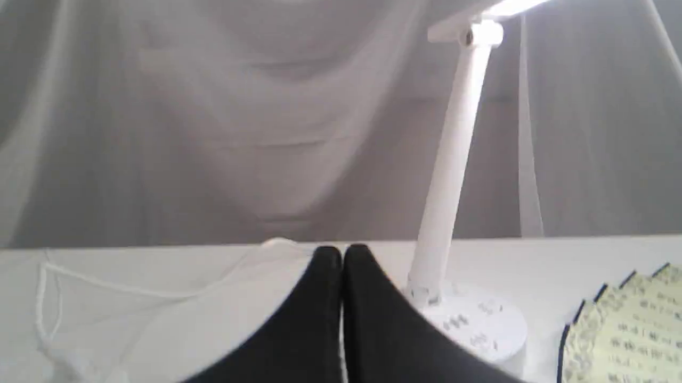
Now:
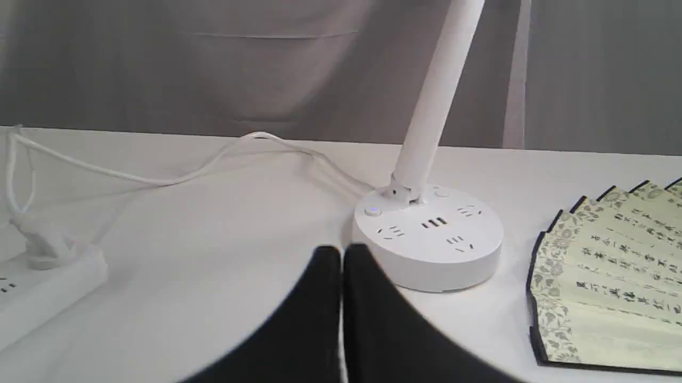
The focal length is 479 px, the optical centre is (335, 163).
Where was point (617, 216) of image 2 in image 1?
[642, 302]
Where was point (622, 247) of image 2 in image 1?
[651, 335]
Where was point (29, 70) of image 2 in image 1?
[55, 191]
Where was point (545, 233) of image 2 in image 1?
[571, 325]
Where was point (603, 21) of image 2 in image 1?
[601, 106]
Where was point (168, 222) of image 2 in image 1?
[189, 338]
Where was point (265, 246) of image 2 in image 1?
hidden
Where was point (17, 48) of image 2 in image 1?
[45, 172]
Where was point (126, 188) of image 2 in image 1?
[148, 305]
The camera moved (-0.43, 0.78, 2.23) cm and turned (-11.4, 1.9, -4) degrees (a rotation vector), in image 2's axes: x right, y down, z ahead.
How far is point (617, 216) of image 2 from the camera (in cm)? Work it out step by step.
Same point in image 1: (642, 302)
Lens distortion: small
Corrected for the turn = (642, 302) rotated by (11.4, -1.9, 4) degrees = (602, 220)
Disparity in x = 602 - 617 = -15 px
Pixels from centre = 602 - 335 = 267 px
Depth = (focal length * move right - pixels from centre * move ahead) / disparity = (479 * (-0.43) - 267 * 2.23) / (-15) = (-205.97 - 595.41) / (-15) = -801.38 / (-15) = 53.4 cm
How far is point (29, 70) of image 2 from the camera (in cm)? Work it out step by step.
Same point in image 1: (55, 191)
Lens distortion: small
Corrected for the turn = (55, 191) rotated by (11.4, -1.9, 4) degrees = (32, 74)
Disparity in y = 74 - 70 = 4 px, too small to triangulate
Estimated depth ~ 152.4 cm
